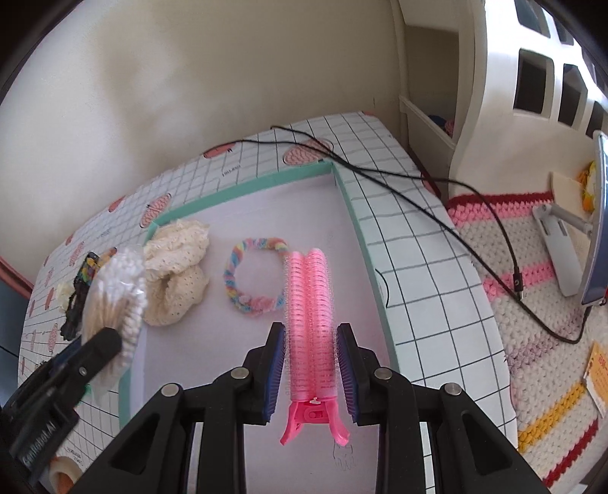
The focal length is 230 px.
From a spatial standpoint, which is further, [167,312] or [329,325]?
[167,312]

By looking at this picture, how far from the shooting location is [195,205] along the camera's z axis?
24.3cm

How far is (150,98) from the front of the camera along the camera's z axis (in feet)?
0.956

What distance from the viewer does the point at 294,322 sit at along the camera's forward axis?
0.116 metres

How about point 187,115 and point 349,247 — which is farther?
point 187,115

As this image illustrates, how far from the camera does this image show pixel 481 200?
0.607ft

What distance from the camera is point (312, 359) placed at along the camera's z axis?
0.359ft

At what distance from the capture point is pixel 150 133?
1.174 ft

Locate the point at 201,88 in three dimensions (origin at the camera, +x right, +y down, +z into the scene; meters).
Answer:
(-0.203, -0.339, 0.310)

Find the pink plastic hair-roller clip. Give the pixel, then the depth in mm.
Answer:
(310, 331), 114 mm

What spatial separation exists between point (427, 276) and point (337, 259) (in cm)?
7.7

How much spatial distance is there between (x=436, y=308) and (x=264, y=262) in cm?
14.9

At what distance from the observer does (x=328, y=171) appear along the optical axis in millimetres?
229

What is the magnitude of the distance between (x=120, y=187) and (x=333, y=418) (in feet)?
2.228

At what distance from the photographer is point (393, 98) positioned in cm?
35.6

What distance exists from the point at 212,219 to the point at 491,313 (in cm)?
29.5

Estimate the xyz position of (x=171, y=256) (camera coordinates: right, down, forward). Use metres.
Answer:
(-0.121, -0.010, 0.181)

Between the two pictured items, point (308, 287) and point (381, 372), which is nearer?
point (381, 372)
